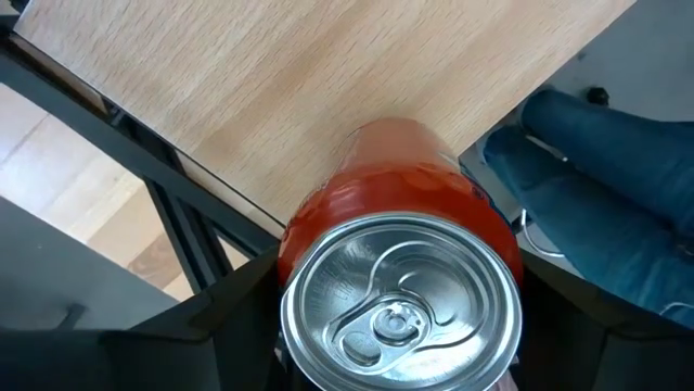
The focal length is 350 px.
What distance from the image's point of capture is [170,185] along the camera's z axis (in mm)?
201

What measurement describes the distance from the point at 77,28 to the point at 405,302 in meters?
0.179

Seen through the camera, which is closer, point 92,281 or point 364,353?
point 364,353

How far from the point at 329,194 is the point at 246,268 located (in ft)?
0.091

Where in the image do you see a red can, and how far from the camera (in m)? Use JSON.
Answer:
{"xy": [400, 293], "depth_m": 0.079}

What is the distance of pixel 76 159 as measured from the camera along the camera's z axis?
12.82 inches

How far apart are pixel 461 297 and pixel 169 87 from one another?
161 mm

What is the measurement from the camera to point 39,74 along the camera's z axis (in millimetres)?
162

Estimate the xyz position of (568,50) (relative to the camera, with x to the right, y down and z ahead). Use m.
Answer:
(0.114, -0.077, 0.181)

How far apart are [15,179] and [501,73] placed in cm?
42.5

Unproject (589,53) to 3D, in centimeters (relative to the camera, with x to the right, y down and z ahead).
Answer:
(80.7, -49.0, 117.1)

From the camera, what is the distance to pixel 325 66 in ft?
0.560

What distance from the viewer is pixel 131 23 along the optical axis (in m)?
0.153

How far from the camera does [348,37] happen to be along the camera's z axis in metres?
0.166

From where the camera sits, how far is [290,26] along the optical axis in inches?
6.31

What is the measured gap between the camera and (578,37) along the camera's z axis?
17.8 centimetres

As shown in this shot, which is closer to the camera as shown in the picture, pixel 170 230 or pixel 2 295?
pixel 170 230

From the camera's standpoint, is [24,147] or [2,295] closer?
[24,147]
